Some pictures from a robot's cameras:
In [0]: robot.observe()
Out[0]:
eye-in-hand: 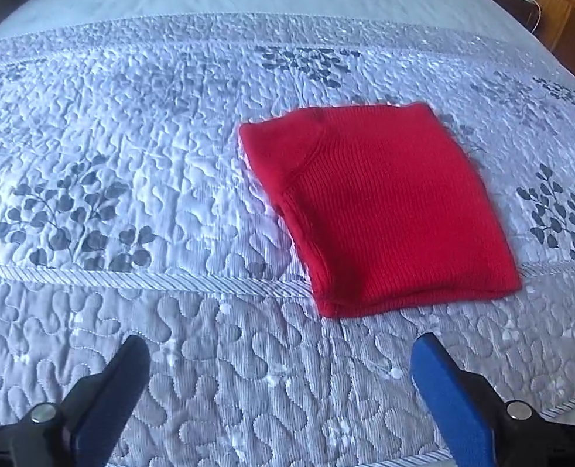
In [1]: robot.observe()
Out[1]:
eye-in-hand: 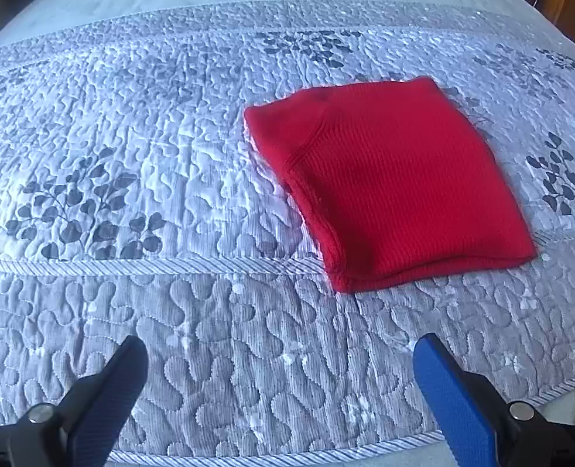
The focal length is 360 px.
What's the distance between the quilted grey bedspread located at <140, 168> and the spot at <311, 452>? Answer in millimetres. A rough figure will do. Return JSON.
{"estimate_mm": 330}
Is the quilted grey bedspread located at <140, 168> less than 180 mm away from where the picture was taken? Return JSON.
{"estimate": false}
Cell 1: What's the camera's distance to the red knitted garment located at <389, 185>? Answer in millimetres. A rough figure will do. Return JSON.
{"estimate_mm": 315}
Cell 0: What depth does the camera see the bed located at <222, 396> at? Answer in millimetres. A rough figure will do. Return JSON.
{"estimate_mm": 248}
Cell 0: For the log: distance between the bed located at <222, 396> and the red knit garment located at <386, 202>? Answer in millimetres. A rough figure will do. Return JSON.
{"estimate_mm": 222}
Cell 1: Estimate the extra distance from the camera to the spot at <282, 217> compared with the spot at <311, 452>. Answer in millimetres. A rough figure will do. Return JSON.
{"estimate_mm": 112}
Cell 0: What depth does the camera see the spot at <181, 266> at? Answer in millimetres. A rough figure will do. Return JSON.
{"estimate_mm": 308}
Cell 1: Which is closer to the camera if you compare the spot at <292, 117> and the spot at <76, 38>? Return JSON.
{"estimate": "spot at <292, 117>"}
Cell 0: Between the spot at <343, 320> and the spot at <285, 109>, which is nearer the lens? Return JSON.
{"estimate": "spot at <343, 320>"}
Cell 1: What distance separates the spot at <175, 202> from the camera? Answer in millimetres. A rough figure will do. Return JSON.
{"estimate_mm": 343}
